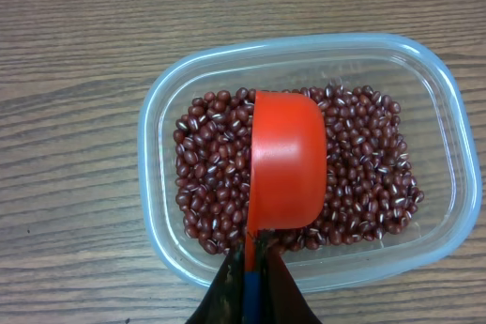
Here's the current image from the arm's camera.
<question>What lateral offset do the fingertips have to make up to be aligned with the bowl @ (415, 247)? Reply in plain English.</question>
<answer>Measured left/right from the fingertips, the bowl sits 7.1 centimeters to the right.</answer>
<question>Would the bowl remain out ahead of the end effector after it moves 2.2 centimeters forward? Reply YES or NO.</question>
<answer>YES</answer>
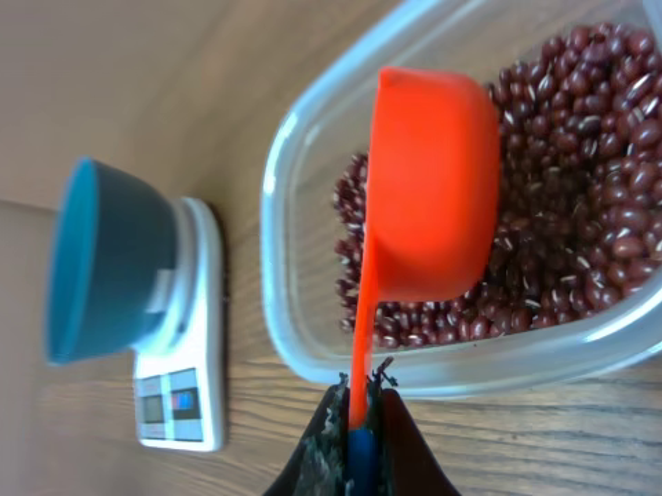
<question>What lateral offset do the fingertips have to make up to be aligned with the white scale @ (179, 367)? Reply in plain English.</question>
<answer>Measured left/right from the fingertips, the white scale sits 15.9 centimeters to the left.</answer>
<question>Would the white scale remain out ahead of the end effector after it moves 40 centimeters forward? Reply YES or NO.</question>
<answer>NO</answer>
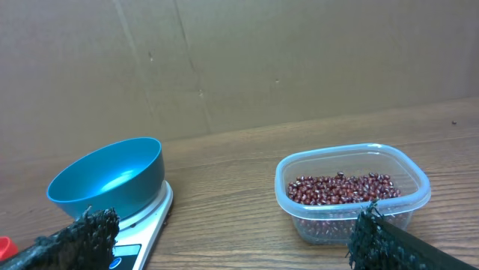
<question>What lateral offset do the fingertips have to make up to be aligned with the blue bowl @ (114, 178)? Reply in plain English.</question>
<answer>Measured left/right from the fingertips, the blue bowl sits 22.7 centimeters to the left.</answer>
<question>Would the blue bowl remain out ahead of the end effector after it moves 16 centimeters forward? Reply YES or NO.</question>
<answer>YES</answer>
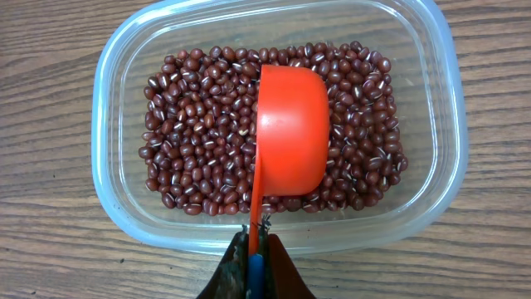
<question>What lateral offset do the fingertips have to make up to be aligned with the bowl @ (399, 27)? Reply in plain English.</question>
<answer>Measured left/right from the fingertips, the bowl sits 9.0 centimeters to the right.</answer>
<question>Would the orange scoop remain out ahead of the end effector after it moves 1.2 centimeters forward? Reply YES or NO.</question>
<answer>YES</answer>
